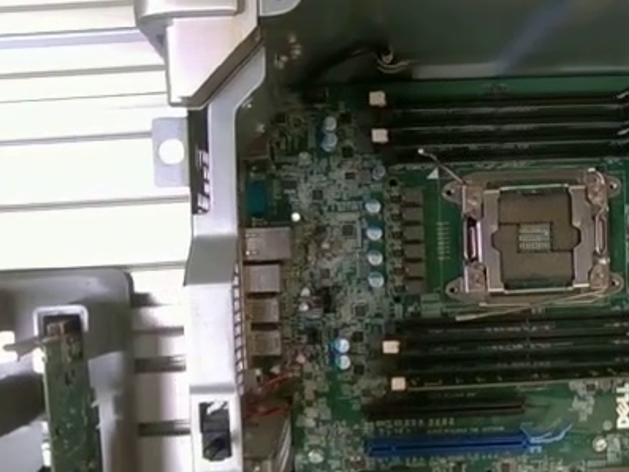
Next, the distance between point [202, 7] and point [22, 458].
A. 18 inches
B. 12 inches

B. 12 inches

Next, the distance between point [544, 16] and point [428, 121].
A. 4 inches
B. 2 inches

A. 4 inches

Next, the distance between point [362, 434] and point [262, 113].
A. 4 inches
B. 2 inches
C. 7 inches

C. 7 inches

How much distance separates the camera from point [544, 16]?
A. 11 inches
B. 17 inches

A. 11 inches

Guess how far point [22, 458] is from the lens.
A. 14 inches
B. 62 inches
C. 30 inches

A. 14 inches

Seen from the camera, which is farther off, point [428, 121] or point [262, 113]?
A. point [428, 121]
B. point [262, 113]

A. point [428, 121]

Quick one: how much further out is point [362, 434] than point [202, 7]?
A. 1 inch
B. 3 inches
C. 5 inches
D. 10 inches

C. 5 inches

